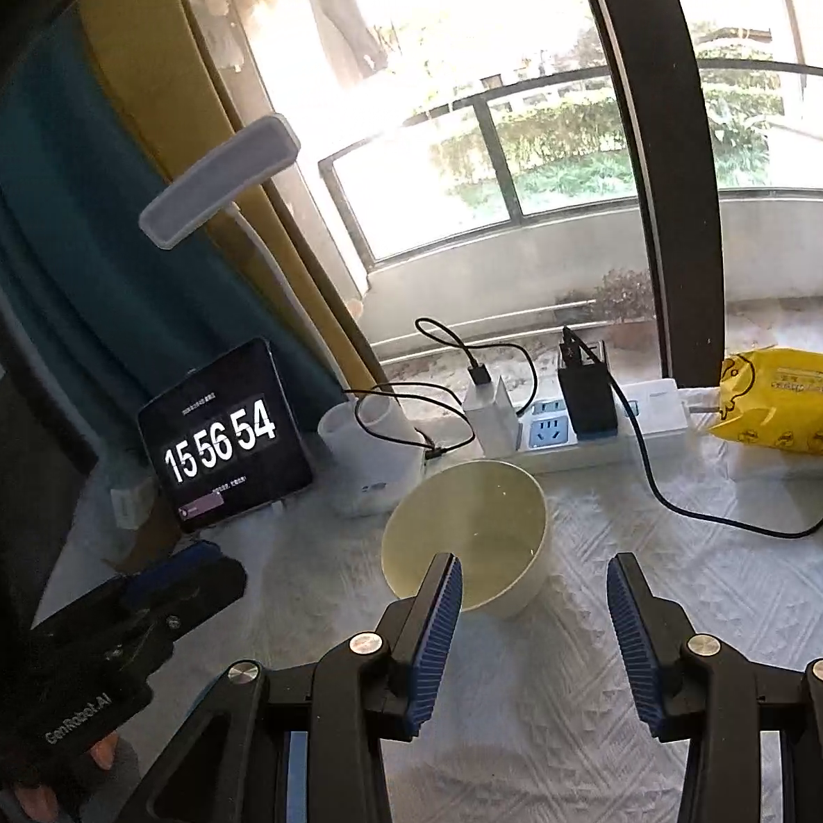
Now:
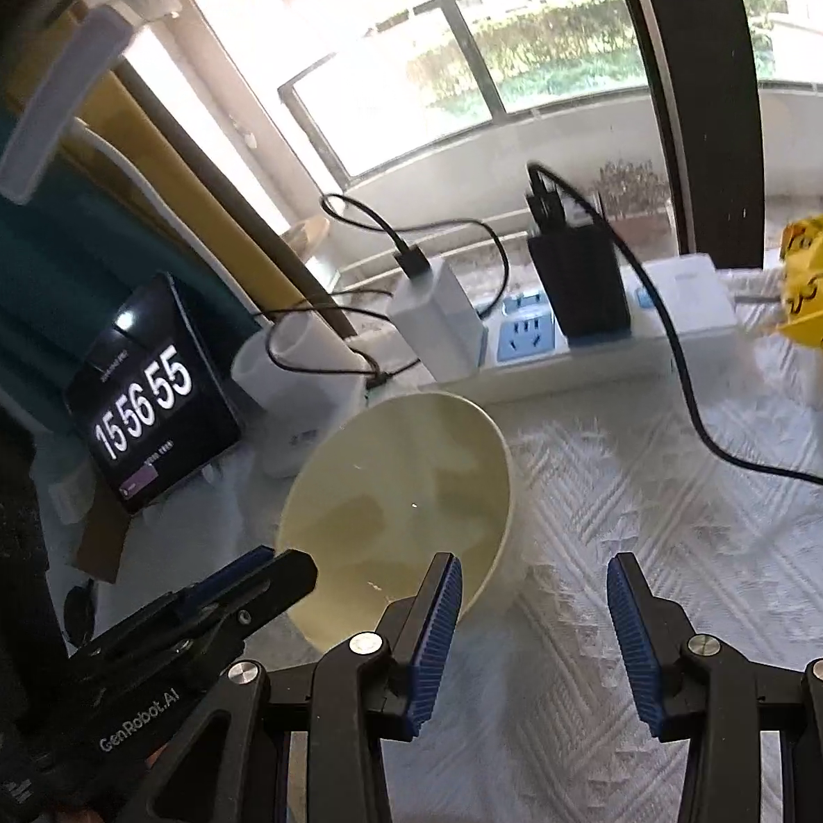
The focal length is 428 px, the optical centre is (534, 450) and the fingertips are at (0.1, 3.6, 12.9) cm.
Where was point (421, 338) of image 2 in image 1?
[484, 428]
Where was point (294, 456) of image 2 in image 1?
[364, 501]
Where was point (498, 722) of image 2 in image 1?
[521, 675]
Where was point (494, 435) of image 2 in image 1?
[537, 492]
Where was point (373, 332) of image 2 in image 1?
[430, 416]
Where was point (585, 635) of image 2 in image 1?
[582, 616]
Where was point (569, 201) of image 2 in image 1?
[584, 350]
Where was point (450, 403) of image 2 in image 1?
[508, 470]
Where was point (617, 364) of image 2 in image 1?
[608, 452]
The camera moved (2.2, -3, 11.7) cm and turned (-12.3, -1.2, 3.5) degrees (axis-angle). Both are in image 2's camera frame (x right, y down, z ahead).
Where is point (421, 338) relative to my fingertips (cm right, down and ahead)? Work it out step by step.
Match in image 1: (484, 428)
Lens distortion: too large to triangulate
Depth by eye ≈ 21.4 cm
Right of the camera ≈ -5.9 cm
Down from the camera ≈ -5.9 cm
Offset = (right, down, depth) − fingertips = (-5.9, -5.9, 21.4) − (0.1, 3.6, 12.9) = (-6.0, -9.5, 8.5) cm
Between the fingers? no
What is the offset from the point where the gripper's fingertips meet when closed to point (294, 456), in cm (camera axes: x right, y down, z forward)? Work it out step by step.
Match in image 1: (364, 501)
Lens distortion: too large to triangulate
Depth by eye ≈ 28.3 cm
Right of the camera ≈ -17.9 cm
Down from the camera ≈ 0.5 cm
Offset = (right, down, depth) − fingertips = (-17.9, 0.5, 28.3) − (0.1, 3.6, 12.9) = (-18.0, -3.1, 15.4) cm
Between the fingers? no
